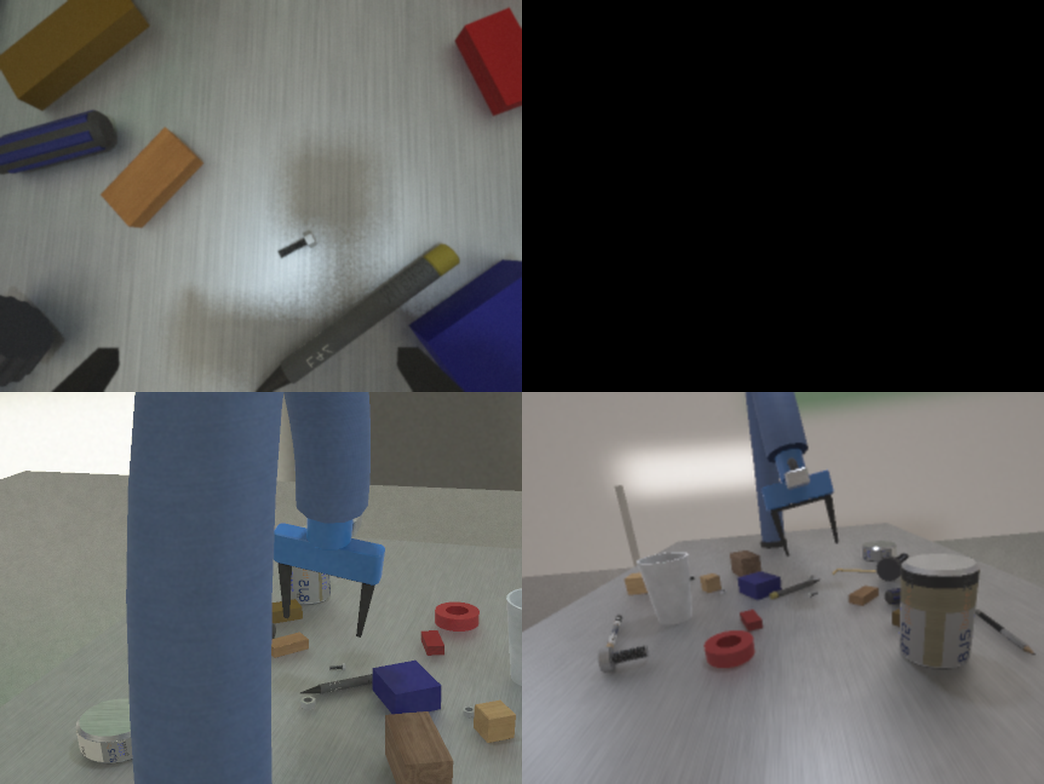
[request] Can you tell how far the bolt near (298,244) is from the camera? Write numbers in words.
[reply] Eighteen centimetres
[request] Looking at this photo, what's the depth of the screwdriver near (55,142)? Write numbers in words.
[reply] Twenty centimetres
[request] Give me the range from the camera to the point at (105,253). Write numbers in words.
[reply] Twenty-one centimetres
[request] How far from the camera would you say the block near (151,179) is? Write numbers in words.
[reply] Nineteen centimetres
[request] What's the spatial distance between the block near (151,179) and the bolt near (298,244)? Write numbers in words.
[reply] Nine centimetres
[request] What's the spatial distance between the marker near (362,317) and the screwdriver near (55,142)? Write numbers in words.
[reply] Nineteen centimetres
